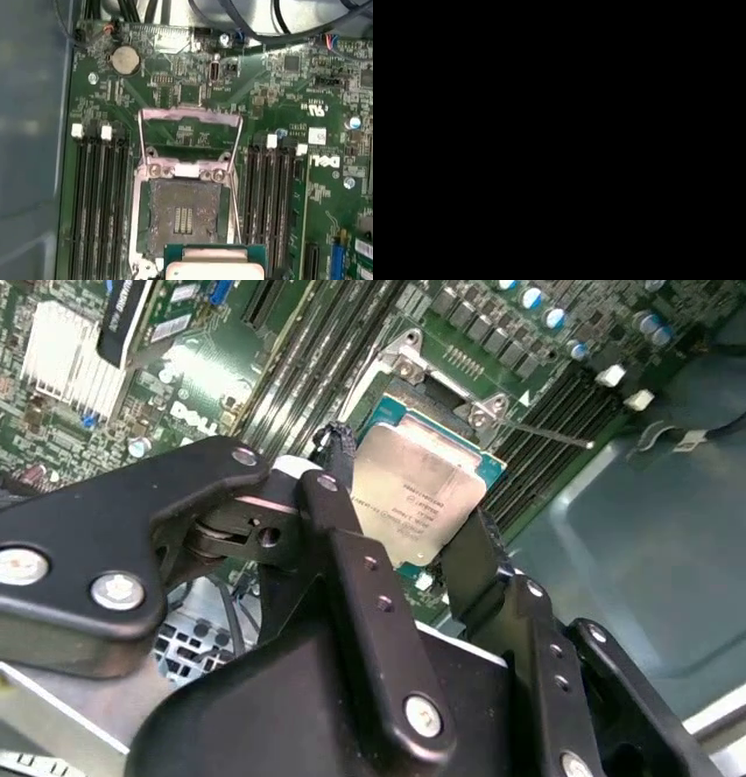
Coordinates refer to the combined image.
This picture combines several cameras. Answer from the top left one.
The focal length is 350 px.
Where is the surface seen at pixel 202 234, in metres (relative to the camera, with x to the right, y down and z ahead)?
(0.012, 0.069, 0.254)

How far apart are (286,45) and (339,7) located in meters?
0.06

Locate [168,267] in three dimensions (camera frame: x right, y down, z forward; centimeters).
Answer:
(-0.8, 5.5, 15.0)

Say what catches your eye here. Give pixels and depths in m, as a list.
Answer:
- open socket [184,221]: 0.254 m
- green board [319,88]: 0.259 m

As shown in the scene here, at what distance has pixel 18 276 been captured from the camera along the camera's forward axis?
0.677 feet

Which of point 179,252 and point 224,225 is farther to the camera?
point 224,225

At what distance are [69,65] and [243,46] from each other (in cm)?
13.0

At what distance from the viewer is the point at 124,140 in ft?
0.80

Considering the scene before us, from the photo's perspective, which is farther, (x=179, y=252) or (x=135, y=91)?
(x=135, y=91)

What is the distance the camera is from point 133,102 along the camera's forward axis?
0.26 meters

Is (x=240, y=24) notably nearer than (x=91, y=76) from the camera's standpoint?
Yes

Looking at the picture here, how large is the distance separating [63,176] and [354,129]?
218mm

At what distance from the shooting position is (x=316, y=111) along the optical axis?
258mm

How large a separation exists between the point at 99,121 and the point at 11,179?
0.277ft

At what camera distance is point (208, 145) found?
0.26 meters

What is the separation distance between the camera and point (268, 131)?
257 millimetres

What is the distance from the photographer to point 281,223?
0.829ft

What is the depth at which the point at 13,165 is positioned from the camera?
0.19 metres
